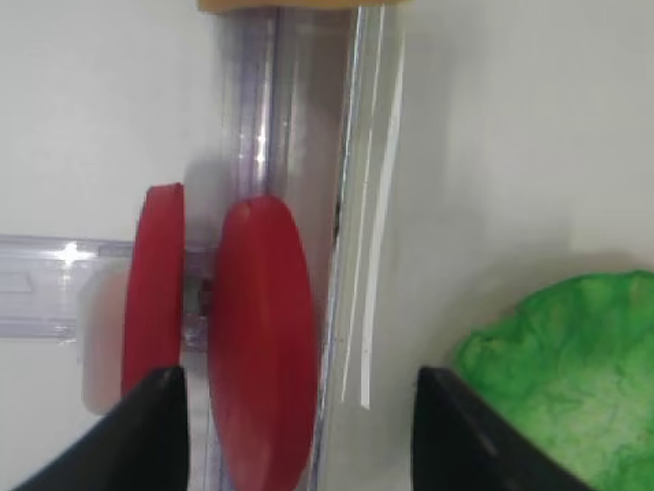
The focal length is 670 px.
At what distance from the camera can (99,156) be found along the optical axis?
209mm

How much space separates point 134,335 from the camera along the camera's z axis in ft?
0.455

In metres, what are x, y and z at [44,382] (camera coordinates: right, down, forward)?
(-0.095, 0.046, 0.222)

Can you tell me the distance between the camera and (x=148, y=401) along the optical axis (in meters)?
0.100

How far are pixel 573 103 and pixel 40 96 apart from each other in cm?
17.1

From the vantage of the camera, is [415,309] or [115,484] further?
[415,309]

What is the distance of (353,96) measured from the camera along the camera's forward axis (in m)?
0.216

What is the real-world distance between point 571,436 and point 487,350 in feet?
0.148

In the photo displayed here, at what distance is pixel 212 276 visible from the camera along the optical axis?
22.0cm

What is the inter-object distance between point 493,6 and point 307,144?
2.89 inches

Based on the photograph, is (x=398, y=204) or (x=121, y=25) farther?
(x=398, y=204)

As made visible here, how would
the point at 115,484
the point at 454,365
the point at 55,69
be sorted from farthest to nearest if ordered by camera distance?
the point at 454,365 → the point at 55,69 → the point at 115,484

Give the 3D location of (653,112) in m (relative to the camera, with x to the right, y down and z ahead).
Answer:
(0.109, -0.044, 0.231)

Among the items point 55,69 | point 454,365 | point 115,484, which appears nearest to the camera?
point 115,484

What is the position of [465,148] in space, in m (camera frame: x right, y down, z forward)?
(0.046, -0.032, 0.225)

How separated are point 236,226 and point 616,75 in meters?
0.139

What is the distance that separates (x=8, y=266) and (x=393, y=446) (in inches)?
5.79

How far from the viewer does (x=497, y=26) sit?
0.716 ft

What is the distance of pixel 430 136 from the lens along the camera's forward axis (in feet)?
0.731

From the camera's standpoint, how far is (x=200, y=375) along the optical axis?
0.232m

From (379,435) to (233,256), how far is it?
106 millimetres

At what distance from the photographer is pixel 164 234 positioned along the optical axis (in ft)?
0.496

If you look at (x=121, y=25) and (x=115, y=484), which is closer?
(x=115, y=484)
